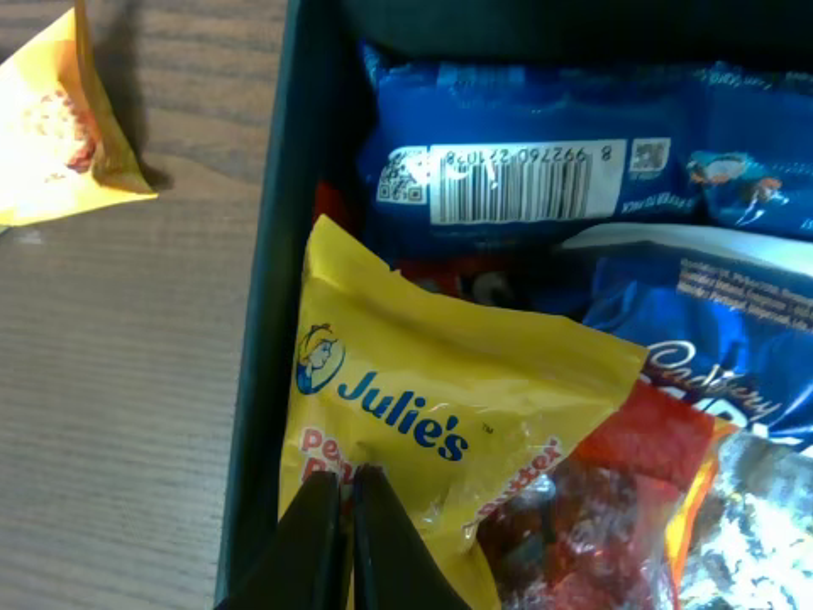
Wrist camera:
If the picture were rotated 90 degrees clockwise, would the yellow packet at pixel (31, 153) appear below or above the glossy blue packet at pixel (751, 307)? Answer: Above
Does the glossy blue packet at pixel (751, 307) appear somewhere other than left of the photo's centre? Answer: Yes
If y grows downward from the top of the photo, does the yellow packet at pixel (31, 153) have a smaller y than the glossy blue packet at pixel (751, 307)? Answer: Yes
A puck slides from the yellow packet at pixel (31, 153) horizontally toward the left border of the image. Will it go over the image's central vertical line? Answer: No
